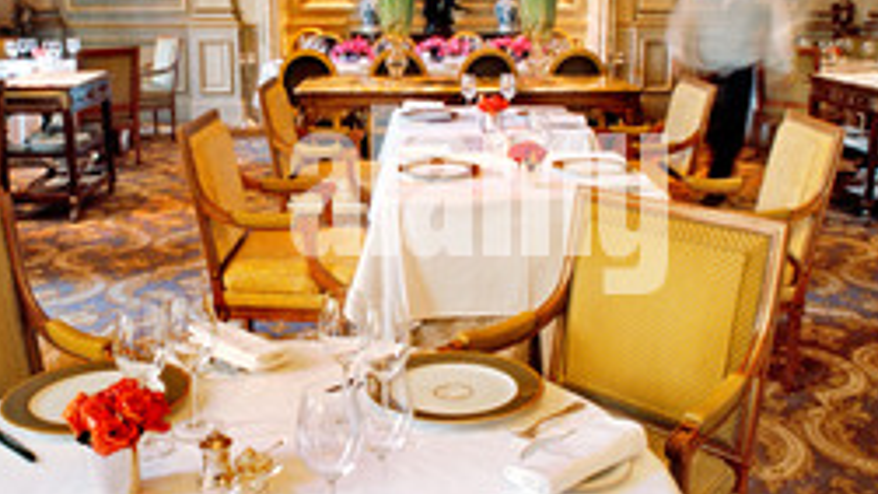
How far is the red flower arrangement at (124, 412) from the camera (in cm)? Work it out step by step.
Edges: (72, 434), (166, 398)
Real size ≈ 12.4 cm
Size in pixels = sqrt((166 - 72)^2 + (434 - 398)^2) = 101 px
Focal length ≈ 990 px
Depth = focal length * real size / size in pixels = 990 * 12.4 / 101 = 121.5 cm
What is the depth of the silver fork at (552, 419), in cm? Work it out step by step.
Edges: (518, 438), (582, 400)
Real size ≈ 10.9 cm
Size in pixels = sqrt((582 - 518)^2 + (438 - 400)^2) = 74 px
Depth = focal length * real size / size in pixels = 990 * 10.9 / 74 = 145.8 cm
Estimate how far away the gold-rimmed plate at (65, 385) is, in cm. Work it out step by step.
Edges: (0, 413), (190, 379)
Real size ≈ 30.7 cm
Size in pixels = sqrt((190 - 0)^2 + (413 - 379)^2) = 193 px
Depth = focal length * real size / size in pixels = 990 * 30.7 / 193 = 157.5 cm
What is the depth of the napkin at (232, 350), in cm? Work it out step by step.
Edges: (189, 326), (280, 366)
Real size ≈ 16.7 cm
Size in pixels = sqrt((280 - 189)^2 + (366 - 326)^2) = 99 px
Depth = focal length * real size / size in pixels = 990 * 16.7 / 99 = 167.0 cm
